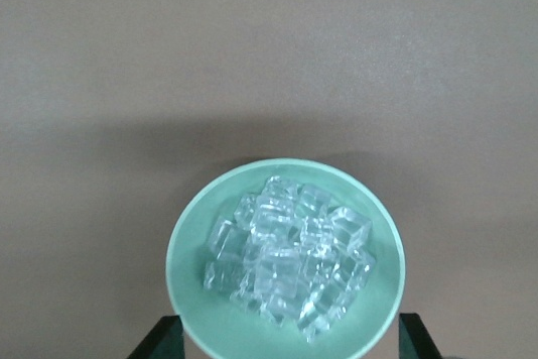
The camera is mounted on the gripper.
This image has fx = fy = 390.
The camera sees the pale green bowl at a depth of 25 centimeters.
The direct distance between the ice at (351, 226) and the pale green bowl at (261, 351) works out to 10 centimeters.
From where the picture was taken, the ice at (351, 226) is about 24 centimeters away.
